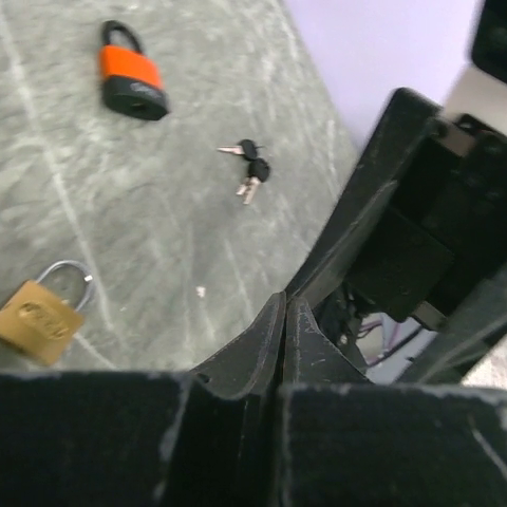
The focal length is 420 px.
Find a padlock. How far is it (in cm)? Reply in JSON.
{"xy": [37, 322], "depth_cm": 21.1}
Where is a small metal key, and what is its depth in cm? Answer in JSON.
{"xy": [258, 169], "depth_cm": 41.0}
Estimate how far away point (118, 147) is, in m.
0.292
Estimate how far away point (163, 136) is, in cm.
33.0
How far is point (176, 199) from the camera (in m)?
0.326
